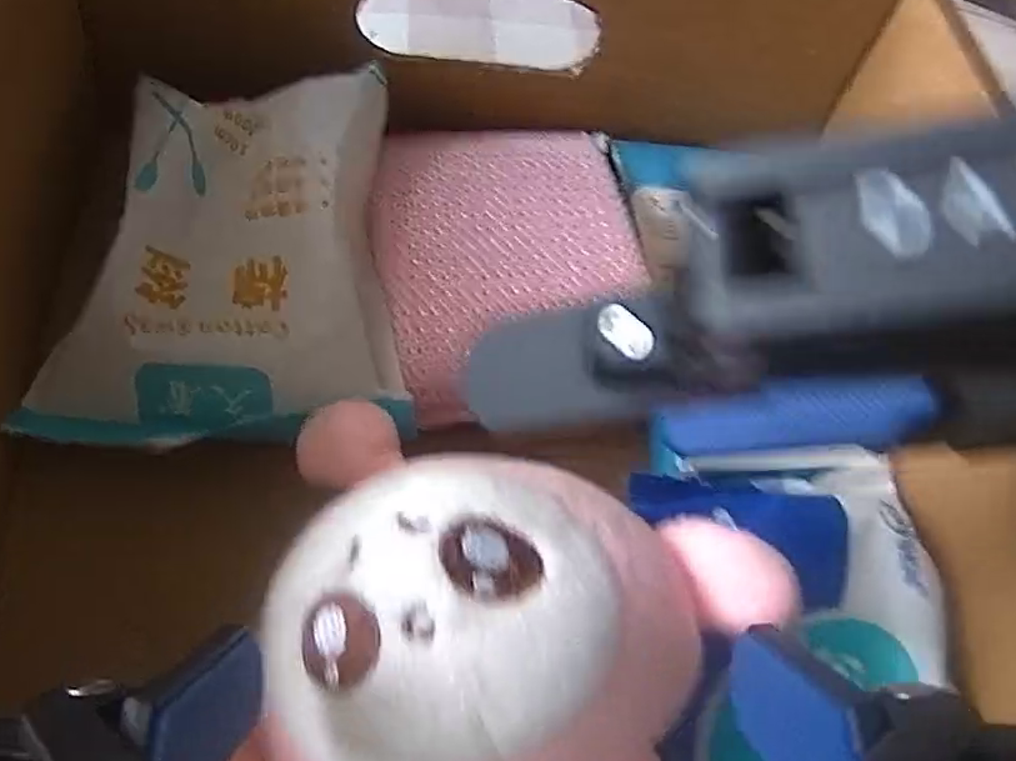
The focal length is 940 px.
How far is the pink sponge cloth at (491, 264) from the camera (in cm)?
28.4
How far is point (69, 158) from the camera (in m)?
0.274
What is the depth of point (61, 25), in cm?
24.9
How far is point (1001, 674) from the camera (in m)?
0.208
